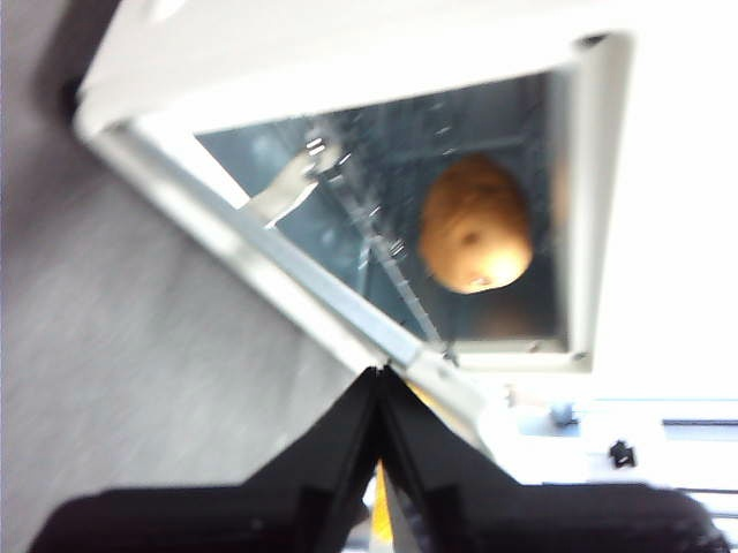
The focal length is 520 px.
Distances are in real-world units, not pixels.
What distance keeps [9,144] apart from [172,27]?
8.1cm

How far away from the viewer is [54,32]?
21.5cm

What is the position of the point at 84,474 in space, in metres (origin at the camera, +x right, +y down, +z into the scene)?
(-0.119, 0.080, 0.214)

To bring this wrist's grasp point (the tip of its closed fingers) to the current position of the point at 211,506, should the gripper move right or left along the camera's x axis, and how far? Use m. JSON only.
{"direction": "left", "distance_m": 0.018}

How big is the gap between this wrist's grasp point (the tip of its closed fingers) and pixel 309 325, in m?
0.23

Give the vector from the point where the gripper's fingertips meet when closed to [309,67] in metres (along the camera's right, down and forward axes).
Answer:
(-0.020, -0.088, 0.024)

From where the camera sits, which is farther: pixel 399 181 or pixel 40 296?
pixel 399 181

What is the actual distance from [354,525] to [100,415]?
0.586 feet

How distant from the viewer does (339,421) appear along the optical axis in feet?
0.33

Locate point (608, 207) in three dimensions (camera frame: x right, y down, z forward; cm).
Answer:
(8.5, -2.6, 19.4)

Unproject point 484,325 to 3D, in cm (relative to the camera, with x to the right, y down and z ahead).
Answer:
(8.0, 3.6, 39.0)

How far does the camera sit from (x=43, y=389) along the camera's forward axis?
7.95 inches

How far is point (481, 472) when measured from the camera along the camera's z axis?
0.264ft

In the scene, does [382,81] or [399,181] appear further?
[399,181]

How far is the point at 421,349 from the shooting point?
149 millimetres

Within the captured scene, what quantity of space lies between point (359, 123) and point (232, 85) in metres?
0.23

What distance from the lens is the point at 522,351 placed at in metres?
0.36

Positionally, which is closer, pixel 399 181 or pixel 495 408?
pixel 495 408

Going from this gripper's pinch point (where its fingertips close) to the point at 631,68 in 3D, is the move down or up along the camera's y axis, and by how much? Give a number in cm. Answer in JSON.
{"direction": "up", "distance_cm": 8.7}

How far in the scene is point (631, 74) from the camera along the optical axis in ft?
0.48

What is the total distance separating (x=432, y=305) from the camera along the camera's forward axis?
414 mm

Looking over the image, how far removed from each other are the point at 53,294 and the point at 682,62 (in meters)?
0.23

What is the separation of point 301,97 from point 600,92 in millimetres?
88

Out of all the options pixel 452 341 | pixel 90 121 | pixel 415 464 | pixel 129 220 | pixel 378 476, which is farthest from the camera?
pixel 452 341

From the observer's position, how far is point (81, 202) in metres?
0.23

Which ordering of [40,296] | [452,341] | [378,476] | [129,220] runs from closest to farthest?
[378,476]
[40,296]
[129,220]
[452,341]

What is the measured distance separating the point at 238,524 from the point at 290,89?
0.13m
